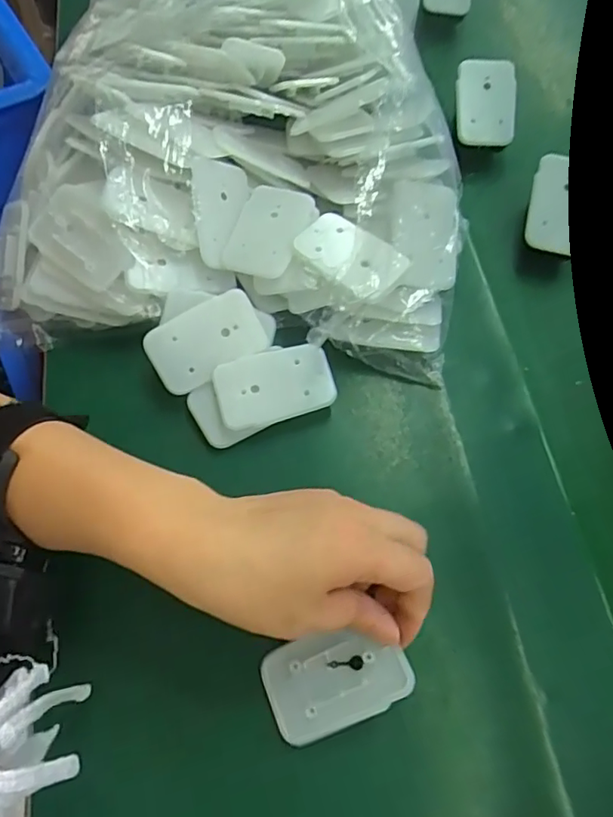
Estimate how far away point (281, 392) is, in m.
0.321
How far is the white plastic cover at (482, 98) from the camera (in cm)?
40.3
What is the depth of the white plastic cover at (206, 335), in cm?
33.0
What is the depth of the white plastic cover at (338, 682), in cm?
26.5
